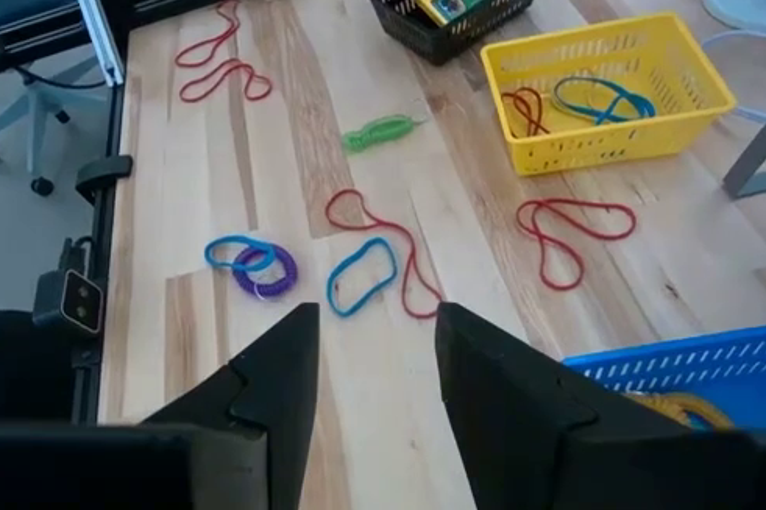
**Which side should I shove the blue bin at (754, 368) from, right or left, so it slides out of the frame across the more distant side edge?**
right

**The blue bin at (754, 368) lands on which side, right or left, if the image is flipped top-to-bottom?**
right

